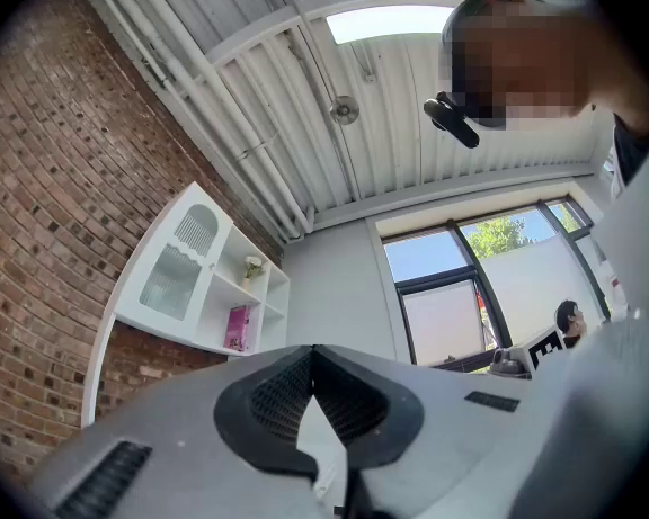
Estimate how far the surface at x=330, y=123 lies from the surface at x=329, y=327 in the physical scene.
6.5 feet
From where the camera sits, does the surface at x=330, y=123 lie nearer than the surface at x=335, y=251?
Yes
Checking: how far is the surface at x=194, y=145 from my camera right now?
3.5 feet
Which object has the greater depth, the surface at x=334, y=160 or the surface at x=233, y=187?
The surface at x=334, y=160
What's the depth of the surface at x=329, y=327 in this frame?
5.1 feet
